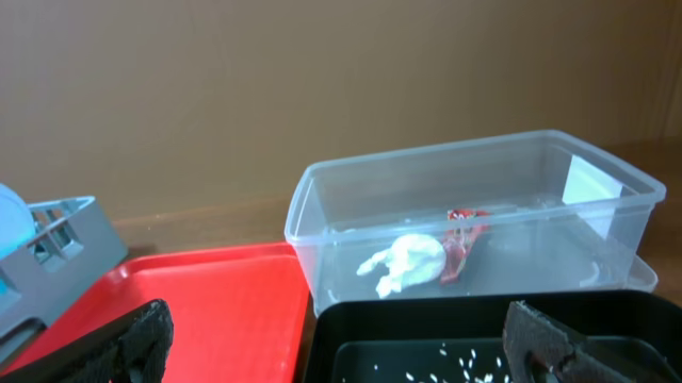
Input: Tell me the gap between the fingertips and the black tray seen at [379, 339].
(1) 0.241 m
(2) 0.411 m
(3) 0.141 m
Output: 1
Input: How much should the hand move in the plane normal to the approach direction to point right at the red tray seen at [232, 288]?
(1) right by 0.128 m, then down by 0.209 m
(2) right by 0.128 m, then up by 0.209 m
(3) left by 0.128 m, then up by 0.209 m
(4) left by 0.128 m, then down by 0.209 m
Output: 4
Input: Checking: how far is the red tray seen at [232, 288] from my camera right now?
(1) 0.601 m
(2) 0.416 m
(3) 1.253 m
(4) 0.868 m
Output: 2
